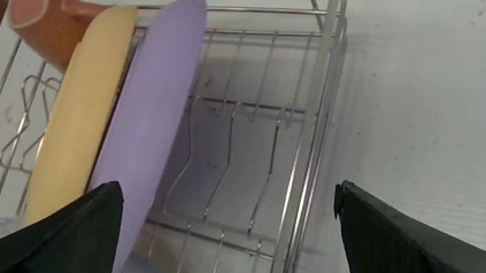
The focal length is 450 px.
Operator: Between saying the brown cup is on the photo's right and saying it is on the photo's left, which is the mistake, the first or the second?
[A] the first
[B] the second
Robot: A
Operator: If something struck the brown cup on its left as seen in the photo, would the brown cup move toward the middle or the edge of the frame?
[A] the middle
[B] the edge
Robot: A
Operator: Should a rope on the lilac plate near (148, 111) be pulled leftwards to centre it in the frame?
[A] no
[B] yes
Robot: A
